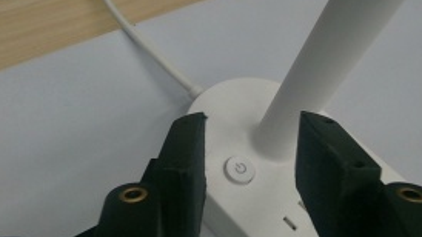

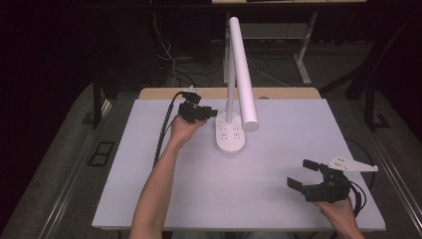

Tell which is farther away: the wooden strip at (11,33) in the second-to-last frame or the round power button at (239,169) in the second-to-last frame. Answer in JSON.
{"result": "wooden strip"}
